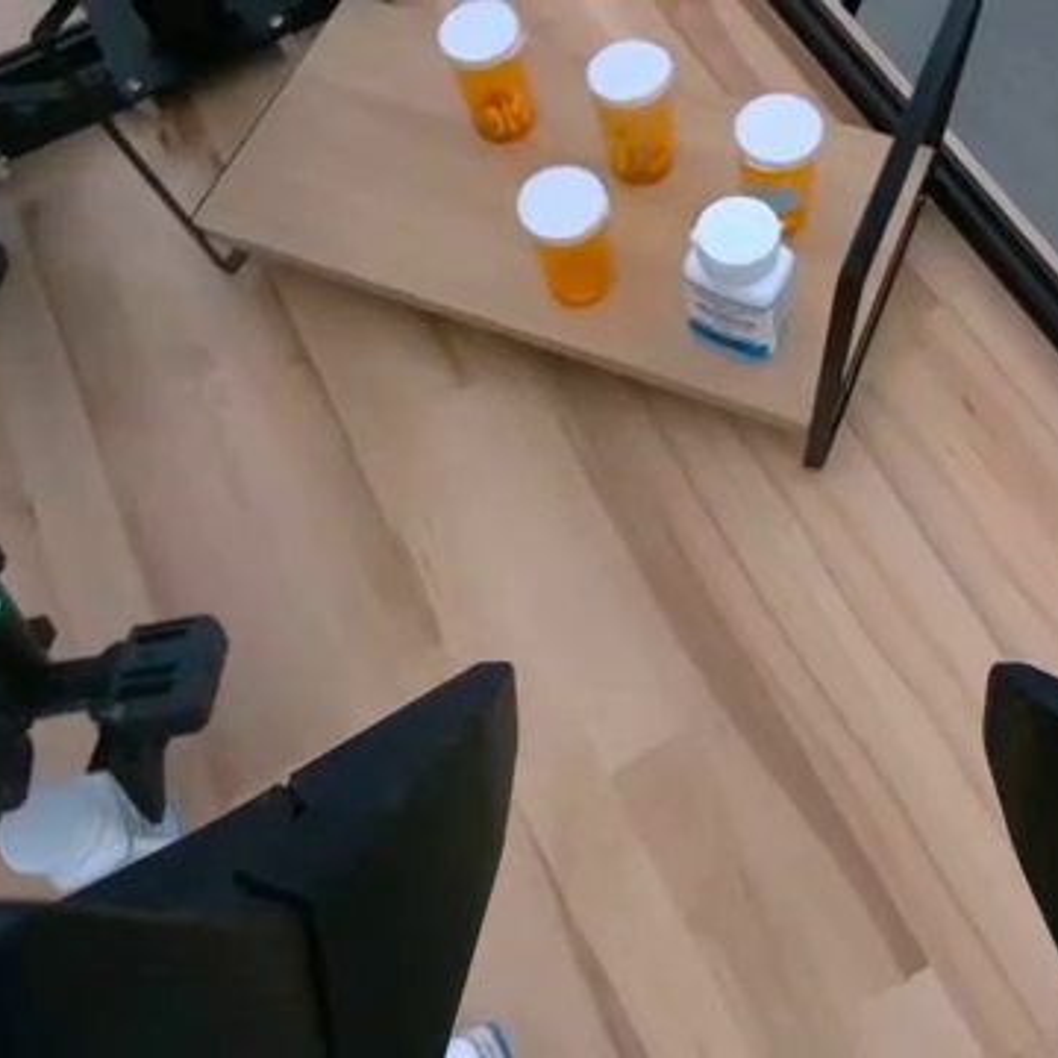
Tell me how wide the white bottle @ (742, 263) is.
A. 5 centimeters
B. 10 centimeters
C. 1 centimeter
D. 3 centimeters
A
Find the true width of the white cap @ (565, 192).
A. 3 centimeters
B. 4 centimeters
B
